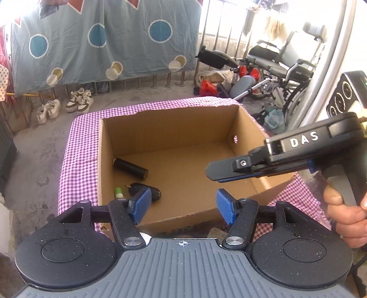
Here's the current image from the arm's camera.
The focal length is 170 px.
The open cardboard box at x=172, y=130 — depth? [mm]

The depth is 358 millimetres.

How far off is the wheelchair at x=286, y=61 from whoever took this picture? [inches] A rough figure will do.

That's 48 inches.

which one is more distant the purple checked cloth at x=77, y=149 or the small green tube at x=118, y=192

My answer is the purple checked cloth.

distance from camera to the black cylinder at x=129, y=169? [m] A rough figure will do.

0.32 metres.

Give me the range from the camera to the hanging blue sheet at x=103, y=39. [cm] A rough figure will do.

101 centimetres or so.

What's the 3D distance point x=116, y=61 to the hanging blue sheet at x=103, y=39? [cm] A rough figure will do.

It's about 24 centimetres.

